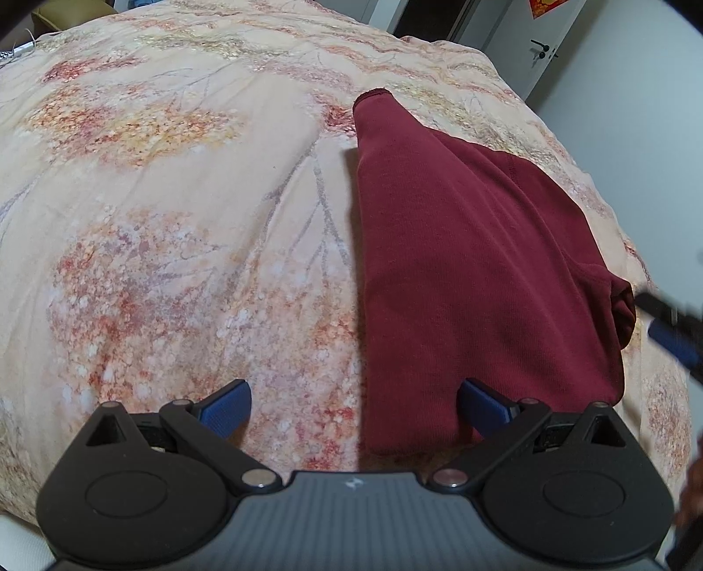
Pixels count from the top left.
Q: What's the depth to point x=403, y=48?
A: 0.798 metres
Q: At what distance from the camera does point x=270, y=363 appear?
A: 0.162 metres
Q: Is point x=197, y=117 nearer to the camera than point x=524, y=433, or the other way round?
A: Point x=524, y=433
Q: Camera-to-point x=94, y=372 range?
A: 0.122 metres
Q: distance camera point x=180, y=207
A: 0.186 metres
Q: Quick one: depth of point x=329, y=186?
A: 0.249 metres
